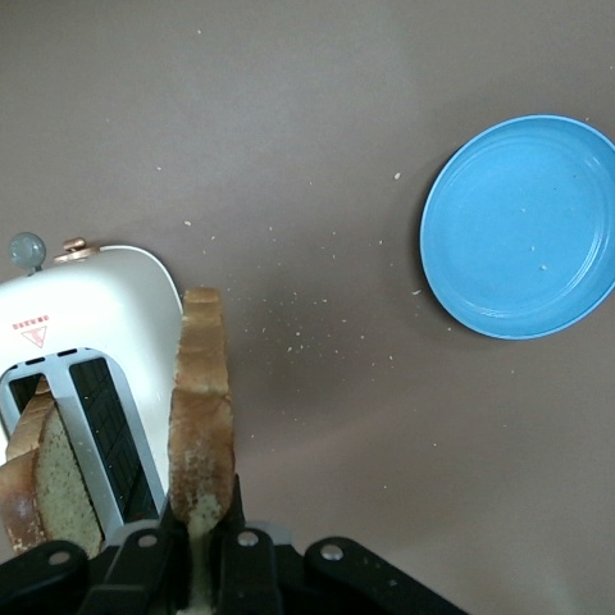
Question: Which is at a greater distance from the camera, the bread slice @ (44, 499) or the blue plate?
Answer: The blue plate.

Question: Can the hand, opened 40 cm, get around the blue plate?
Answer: Yes.

